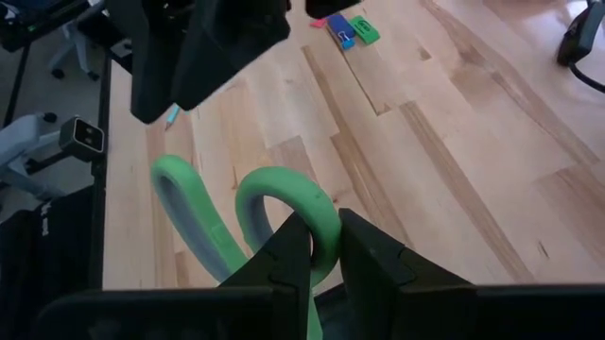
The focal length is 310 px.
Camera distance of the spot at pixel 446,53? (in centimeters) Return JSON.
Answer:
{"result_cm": 35.2}
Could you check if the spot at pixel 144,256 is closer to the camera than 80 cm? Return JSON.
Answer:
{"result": true}
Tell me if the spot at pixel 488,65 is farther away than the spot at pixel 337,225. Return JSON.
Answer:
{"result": true}
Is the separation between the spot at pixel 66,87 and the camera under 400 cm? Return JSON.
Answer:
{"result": true}
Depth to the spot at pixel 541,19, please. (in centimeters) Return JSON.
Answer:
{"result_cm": 33.5}
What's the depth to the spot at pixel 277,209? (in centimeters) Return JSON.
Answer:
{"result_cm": 32.9}
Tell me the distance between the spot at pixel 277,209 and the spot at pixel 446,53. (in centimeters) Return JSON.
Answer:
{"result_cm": 26.2}
